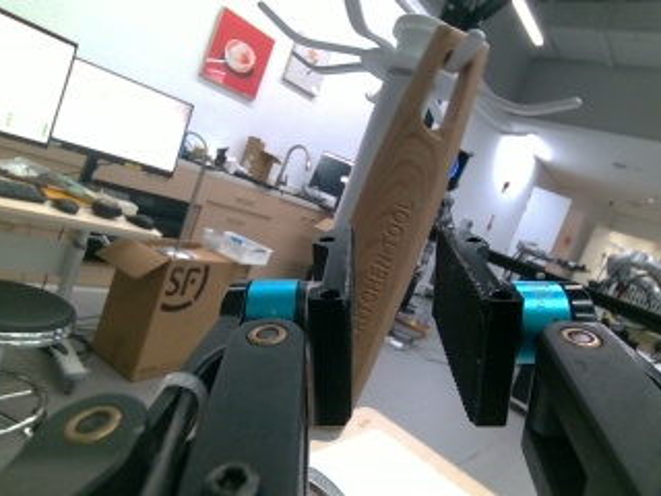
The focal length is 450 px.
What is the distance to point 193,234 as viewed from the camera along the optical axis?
272.8 cm

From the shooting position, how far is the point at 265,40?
3403mm

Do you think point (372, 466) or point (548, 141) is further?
point (548, 141)

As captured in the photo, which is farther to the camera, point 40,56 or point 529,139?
point 529,139

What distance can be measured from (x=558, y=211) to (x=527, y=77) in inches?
69.45

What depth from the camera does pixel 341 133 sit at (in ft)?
13.535

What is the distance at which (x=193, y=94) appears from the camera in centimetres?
312.6

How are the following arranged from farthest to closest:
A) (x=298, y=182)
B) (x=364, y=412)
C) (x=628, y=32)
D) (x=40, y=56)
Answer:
(x=628, y=32) > (x=298, y=182) > (x=40, y=56) > (x=364, y=412)

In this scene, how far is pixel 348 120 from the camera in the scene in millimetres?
4141

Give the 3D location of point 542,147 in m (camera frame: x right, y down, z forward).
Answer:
(2.604, -1.231, 5.363)

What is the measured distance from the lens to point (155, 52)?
289.1cm

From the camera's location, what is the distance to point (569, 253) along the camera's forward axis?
201.62 inches

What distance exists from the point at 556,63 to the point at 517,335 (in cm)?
633.0

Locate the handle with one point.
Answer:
[401, 176]

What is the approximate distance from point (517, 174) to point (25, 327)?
5271mm

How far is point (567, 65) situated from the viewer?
5244 mm

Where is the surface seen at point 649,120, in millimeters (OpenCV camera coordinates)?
(3514, -1399, 4720)

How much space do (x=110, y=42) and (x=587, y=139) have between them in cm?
496.6
